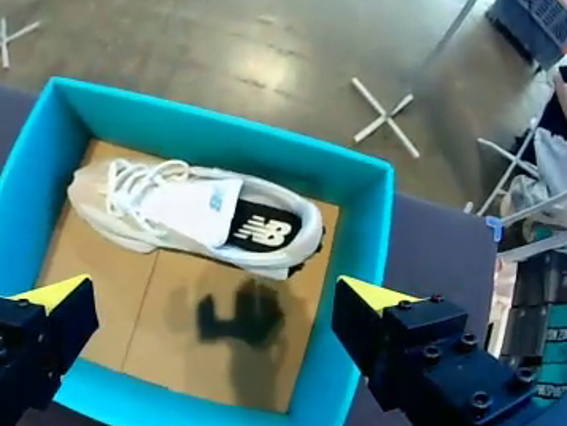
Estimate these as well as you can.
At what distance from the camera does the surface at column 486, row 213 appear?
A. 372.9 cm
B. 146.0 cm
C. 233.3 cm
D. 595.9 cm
B. 146.0 cm
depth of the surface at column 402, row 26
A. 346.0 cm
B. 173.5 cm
B. 173.5 cm
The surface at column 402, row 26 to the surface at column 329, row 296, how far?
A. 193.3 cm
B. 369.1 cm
A. 193.3 cm
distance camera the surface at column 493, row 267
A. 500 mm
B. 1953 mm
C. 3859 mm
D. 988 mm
A. 500 mm
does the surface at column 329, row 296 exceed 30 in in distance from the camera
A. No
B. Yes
A. No
